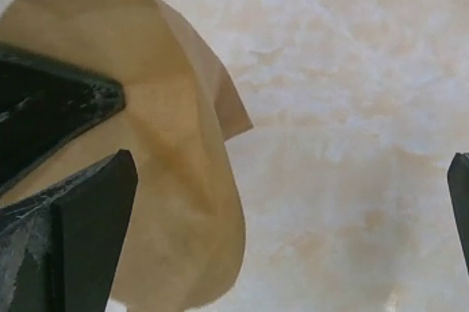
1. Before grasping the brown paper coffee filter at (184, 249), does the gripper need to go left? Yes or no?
yes
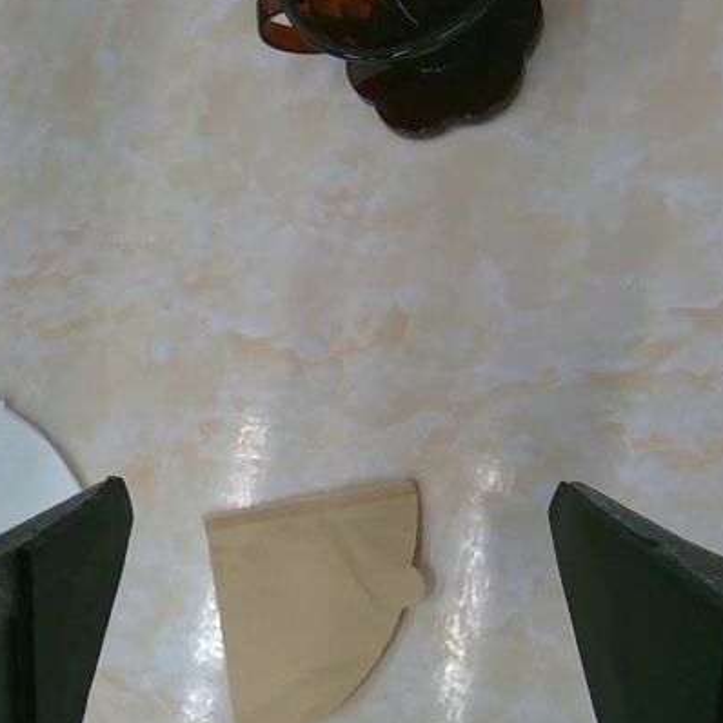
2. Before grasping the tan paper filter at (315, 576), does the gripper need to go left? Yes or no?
yes
